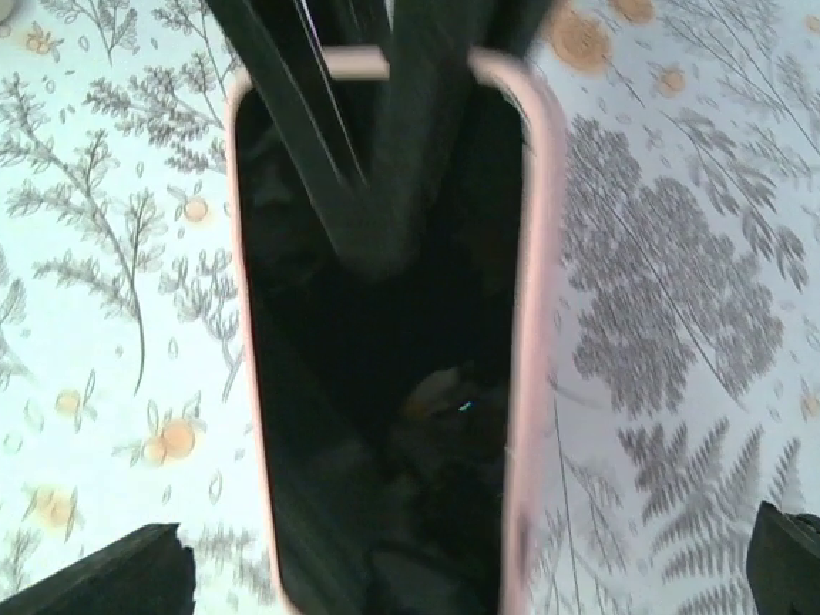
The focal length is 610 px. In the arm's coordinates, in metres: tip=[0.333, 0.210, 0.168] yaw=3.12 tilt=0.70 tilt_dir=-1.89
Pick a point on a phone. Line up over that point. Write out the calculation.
Phone: pixel (383, 419)
Where the gripper would land: (442, 533)
Error right in the image ≈ -0.014 m
Error up in the image ≈ 0.025 m
Image right, in the arm's axes = (cos(yaw), sin(yaw)) = (cos(3.12), sin(3.12)) = (-1.000, 0.022)
Image up, in the arm's axes = (-sin(yaw), cos(yaw)) = (-0.022, -1.000)
Move = error right × image right + error up × image up = -0.014 × (-1.000, 0.022) + 0.025 × (-0.022, -1.000) = (0.013, -0.025) m
New position = tip + move = (0.333, 0.210) + (0.013, -0.025) = (0.346, 0.185) m
Distance to move = √(0.013² + (-0.025)²) = 0.028 m
Lined up to begin with (within 0.02 m)? 0.028 ≥ 0.02, so no
